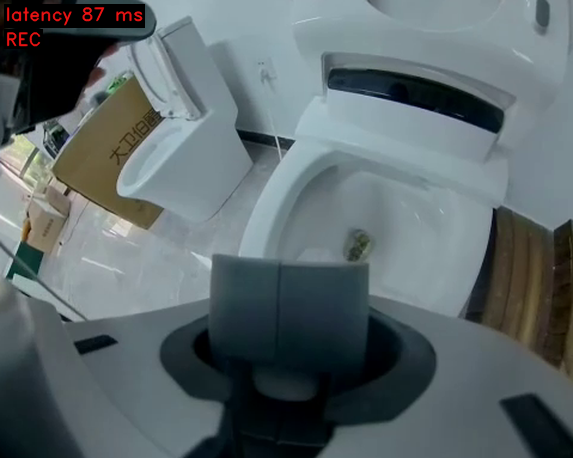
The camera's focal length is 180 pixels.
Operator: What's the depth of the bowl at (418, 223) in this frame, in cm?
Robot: Estimated at 33 centimetres.
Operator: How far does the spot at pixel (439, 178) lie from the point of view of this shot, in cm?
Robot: I'd estimate 22 centimetres.
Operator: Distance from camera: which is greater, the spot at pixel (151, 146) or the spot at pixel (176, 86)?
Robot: Probably the spot at pixel (151, 146).
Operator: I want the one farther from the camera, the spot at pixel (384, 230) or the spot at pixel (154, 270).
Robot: Probably the spot at pixel (154, 270).
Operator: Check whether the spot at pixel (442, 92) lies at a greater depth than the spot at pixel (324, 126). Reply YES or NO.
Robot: NO
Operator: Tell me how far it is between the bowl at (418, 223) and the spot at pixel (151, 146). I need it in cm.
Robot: It comes to 106 centimetres.
